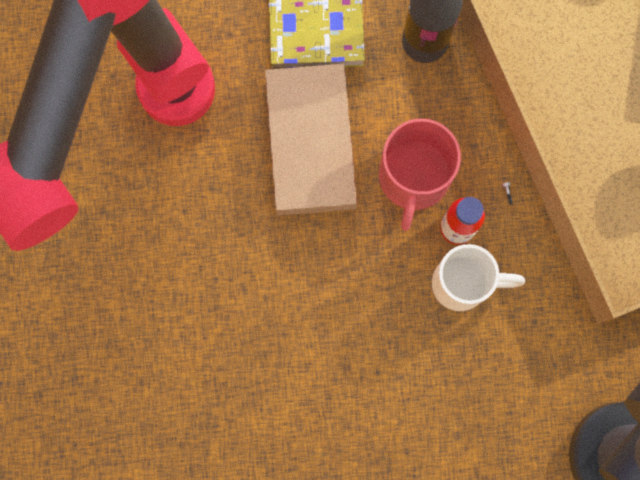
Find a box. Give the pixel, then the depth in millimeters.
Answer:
[310, 139], 1352 millimeters

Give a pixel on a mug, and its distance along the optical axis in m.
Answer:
(469, 278), 1.355 m

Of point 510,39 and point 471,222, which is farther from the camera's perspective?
point 510,39

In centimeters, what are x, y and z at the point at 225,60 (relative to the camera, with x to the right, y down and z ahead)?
(-12.1, -22.9, 140.4)

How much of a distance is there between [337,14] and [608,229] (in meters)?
0.433

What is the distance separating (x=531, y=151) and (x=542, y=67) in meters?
0.130

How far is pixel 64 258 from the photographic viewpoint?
4.471 feet

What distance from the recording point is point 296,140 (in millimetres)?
1352

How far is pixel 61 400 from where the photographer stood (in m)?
1.334

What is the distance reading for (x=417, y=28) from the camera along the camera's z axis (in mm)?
1301

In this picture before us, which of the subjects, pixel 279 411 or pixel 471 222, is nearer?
pixel 471 222

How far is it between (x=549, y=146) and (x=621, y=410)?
0.336 meters

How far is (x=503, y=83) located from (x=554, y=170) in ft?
0.427

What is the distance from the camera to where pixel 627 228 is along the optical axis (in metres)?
1.366

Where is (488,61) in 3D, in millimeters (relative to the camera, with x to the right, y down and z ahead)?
(209, -222, 1369)

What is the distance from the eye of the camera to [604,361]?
4.405ft

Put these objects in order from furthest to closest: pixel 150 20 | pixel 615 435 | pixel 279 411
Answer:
pixel 279 411 → pixel 615 435 → pixel 150 20

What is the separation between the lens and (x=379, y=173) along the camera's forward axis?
4.482 feet

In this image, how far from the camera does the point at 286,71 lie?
53.79 inches
